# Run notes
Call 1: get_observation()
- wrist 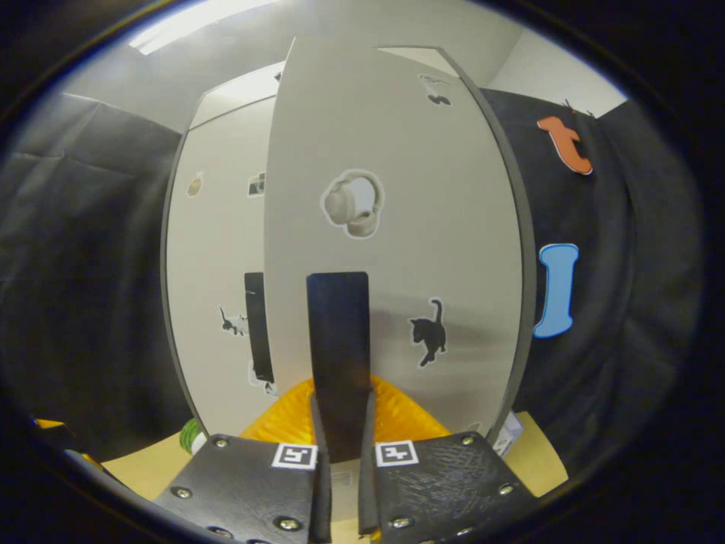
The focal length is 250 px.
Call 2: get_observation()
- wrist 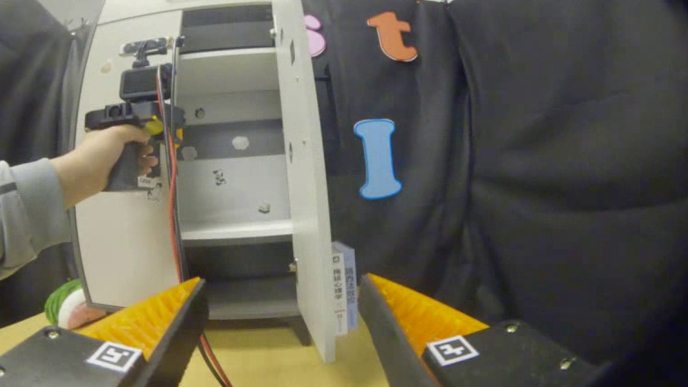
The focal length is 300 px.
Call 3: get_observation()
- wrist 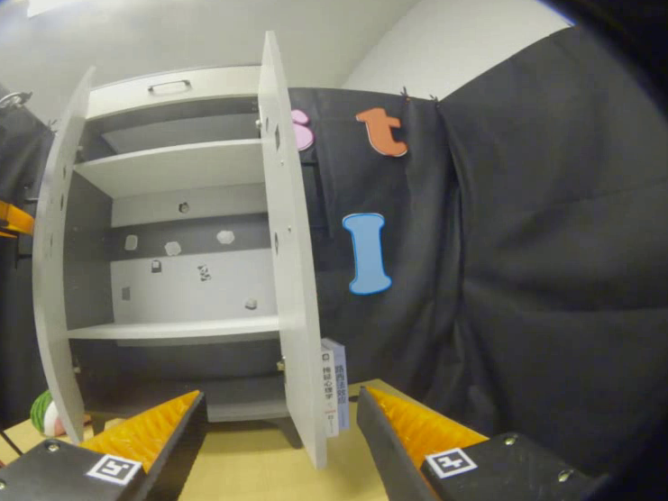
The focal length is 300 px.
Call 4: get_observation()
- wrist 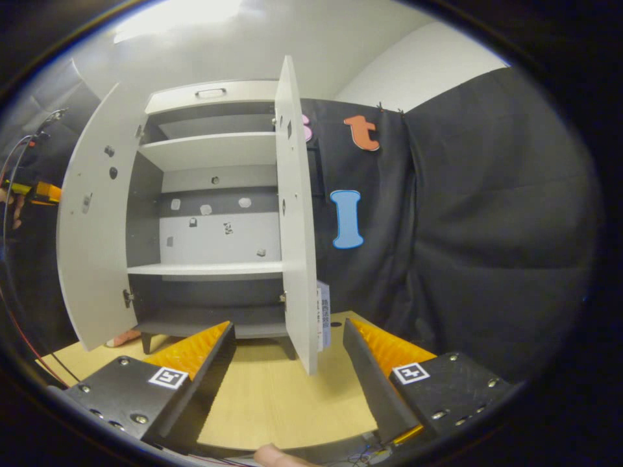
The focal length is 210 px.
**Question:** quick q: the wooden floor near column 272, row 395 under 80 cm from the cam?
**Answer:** Yes

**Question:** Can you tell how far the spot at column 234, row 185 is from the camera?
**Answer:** Roughly 78.7 cm

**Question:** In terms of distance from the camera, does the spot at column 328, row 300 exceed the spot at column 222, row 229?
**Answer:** No

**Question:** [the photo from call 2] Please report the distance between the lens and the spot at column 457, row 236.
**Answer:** Roughly 111.3 cm

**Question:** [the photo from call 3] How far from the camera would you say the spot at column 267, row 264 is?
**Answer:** Roughly 82.4 cm

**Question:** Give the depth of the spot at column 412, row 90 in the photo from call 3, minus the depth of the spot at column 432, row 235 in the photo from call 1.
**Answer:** 124.2 cm

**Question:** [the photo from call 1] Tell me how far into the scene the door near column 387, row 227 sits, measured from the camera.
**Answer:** Roughly 15.5 cm

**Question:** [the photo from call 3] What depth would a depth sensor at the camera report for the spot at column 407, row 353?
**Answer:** Roughly 100.7 cm

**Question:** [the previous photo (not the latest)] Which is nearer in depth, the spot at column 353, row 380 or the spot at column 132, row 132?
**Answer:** The spot at column 132, row 132

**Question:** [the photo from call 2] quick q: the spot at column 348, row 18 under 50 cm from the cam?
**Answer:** No

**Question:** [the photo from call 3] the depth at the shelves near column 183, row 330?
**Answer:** Roughly 47.7 cm

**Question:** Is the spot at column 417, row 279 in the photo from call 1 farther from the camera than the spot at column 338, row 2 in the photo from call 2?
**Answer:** No

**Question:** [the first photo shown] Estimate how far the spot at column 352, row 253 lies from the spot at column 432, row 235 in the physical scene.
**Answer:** Roughly 5.5 cm

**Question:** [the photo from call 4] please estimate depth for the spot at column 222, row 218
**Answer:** Roughly 77.2 cm

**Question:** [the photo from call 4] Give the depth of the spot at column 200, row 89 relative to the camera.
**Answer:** Roughly 49.1 cm

